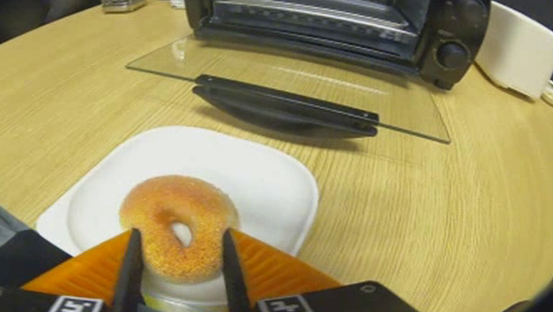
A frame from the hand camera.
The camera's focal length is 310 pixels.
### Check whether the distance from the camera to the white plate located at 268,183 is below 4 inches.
No.

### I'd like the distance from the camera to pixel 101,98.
276 millimetres.

